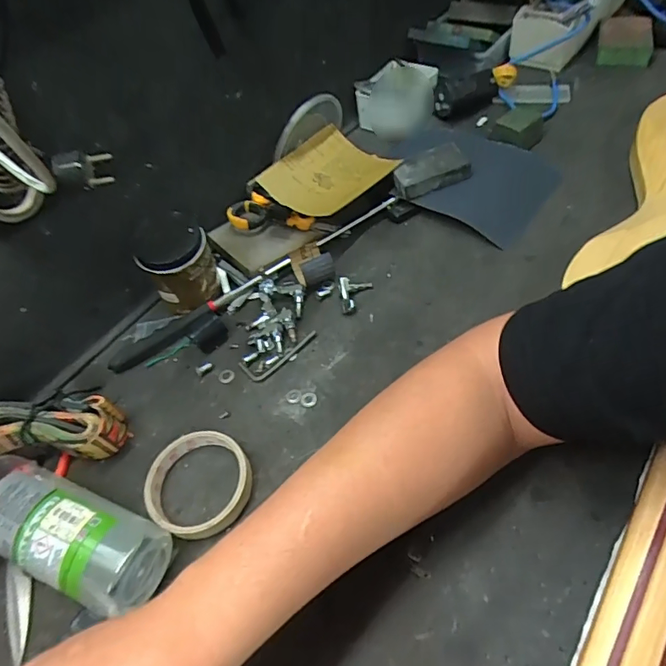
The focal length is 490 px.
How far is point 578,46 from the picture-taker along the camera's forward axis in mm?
709

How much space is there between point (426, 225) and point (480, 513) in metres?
0.315

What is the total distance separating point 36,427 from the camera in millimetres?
413

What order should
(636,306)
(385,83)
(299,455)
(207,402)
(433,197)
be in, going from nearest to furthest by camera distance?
(636,306) → (299,455) → (207,402) → (433,197) → (385,83)

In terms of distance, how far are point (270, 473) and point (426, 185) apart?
35.8 centimetres

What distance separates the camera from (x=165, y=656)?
0.250 m

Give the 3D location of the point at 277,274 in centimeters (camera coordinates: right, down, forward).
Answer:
(-6.3, -6.7, 55.7)

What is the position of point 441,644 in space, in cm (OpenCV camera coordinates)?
(7.3, 20.9, 33.0)

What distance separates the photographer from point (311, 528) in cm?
29.1

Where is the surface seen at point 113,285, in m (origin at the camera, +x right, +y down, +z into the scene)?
(-0.231, -0.050, 0.518)

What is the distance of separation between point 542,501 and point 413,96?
0.551 m

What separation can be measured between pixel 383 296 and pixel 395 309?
2.1cm

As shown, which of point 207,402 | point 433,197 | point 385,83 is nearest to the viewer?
point 207,402

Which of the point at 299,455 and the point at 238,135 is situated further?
the point at 238,135

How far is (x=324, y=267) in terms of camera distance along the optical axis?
522 millimetres

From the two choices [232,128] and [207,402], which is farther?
[232,128]

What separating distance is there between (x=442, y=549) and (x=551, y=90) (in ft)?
2.040

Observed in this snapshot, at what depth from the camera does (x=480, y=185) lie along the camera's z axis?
1.850 feet

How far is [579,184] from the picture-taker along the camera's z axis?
1.860ft

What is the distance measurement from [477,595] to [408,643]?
0.058 m

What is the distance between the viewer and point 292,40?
0.550 m

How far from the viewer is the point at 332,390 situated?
45.6 centimetres

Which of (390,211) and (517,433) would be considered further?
(390,211)
